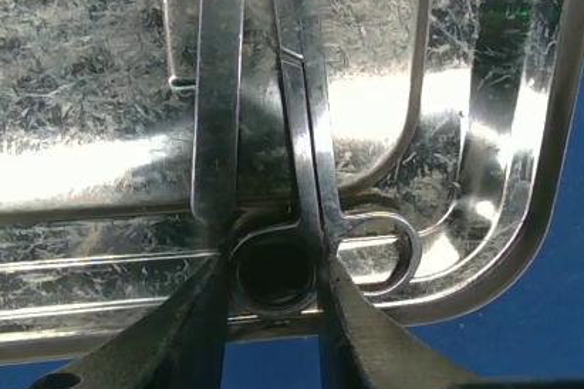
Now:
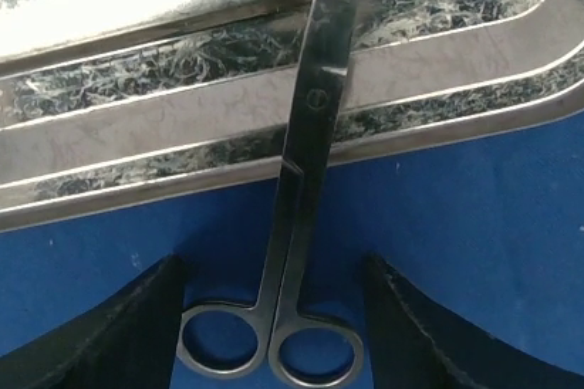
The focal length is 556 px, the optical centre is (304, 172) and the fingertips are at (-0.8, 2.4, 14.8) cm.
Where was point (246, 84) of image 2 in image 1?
[189, 258]
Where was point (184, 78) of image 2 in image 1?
[132, 247]
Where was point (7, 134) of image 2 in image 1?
out of view
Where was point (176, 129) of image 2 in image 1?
[120, 289]
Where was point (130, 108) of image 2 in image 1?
[77, 266]
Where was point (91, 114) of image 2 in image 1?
[37, 266]
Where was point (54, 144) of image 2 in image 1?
out of view
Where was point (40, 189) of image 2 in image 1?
out of view
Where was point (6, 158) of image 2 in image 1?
out of view
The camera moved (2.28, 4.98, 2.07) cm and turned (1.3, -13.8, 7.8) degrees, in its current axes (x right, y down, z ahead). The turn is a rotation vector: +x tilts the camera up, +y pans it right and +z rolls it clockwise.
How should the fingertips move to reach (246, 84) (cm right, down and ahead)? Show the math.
In image 1: (189, 258)
Lens distortion: small
Corrected for the turn = (189, 258) rotated by (-1.3, 13.8, -7.8) degrees = (337, 275)
Disparity in y = 275 − 84 = 191 px
Pixels from centre = 275 − 172 = 103 px
Depth = (focal length × move down − pixels from centre × move ahead) / disparity = (556 × 4.98 − 103 × 2.07) / 191 = (2768.88 − 213.21) / 191 = 2555.67 / 191 = 13.4 cm
Right of the camera = (x − centre x) × depth / focal length = (246 − 304) × 13.4 / 556 = -1.4 cm
Down from the camera = (y − centre y) × depth / focal length = (84 − 172) × 13.4 / 556 = -2.1 cm
Offset = (right, down, depth) − fingertips = (-1.4, -2.1, 13.4) − (-0.8, 2.4, 14.8) = (-0.6, -4.5, -1.4) cm
Would closing now pinch that exact spot? no
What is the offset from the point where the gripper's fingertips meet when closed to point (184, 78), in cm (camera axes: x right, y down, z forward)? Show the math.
In image 1: (132, 247)
Lens distortion: small
Corrected for the turn = (132, 247) rotated by (-1.3, 13.8, -7.8) degrees = (282, 269)
Disparity in y = 269 − 78 = 191 px
Pixels from centre = 269 − 172 = 97 px
Depth = (focal length × move down − pixels from centre × move ahead) / disparity = (556 × 4.98 − 97 × 2.07) / 191 = (2768.88 − 200.79) / 191 = 2568.09 / 191 = 13.4 cm
Right of the camera = (x − centre x) × depth / focal length = (184 − 304) × 13.4 / 556 = -2.9 cm
Down from the camera = (y − centre y) × depth / focal length = (78 − 172) × 13.4 / 556 = -2.3 cm
Offset = (right, down, depth) − fingertips = (-2.9, -2.3, 13.4) − (-0.8, 2.4, 14.8) = (-2.1, -4.7, -1.4) cm
Would closing now pinch that exact spot? no
